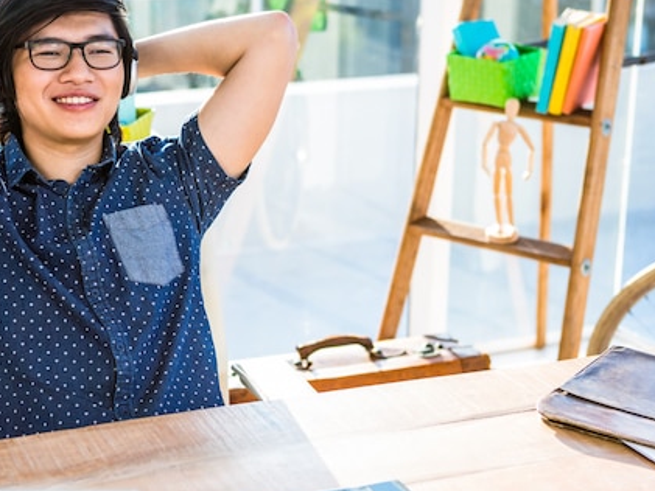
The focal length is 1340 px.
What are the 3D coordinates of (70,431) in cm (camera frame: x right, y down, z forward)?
(-28, 21, 147)

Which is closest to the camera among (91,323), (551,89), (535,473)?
(535,473)

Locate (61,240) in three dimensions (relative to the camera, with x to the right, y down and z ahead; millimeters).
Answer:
(-368, -8, 1844)

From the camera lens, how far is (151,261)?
72.8 inches

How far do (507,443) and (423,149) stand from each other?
174 centimetres

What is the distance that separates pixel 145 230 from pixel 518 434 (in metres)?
0.63

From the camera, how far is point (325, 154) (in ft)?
11.0

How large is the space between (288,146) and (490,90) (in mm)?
601

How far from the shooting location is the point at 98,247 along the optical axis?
1837mm

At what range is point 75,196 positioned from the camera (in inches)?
74.0

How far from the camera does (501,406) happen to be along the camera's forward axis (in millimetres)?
1592

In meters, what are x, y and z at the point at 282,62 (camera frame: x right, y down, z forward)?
(-0.07, -0.28, 2.03)

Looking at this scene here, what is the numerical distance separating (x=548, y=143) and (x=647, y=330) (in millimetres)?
745

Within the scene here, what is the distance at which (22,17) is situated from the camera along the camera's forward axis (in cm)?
183

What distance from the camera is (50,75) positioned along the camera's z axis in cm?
184

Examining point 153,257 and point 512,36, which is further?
point 512,36

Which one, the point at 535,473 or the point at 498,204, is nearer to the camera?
the point at 535,473

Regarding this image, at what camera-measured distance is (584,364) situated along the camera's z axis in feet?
5.66

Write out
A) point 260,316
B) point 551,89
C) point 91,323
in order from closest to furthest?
point 91,323
point 551,89
point 260,316

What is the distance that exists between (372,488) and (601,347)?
152cm

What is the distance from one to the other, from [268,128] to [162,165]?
176mm

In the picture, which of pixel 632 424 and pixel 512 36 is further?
pixel 512 36

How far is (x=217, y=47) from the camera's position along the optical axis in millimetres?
2026
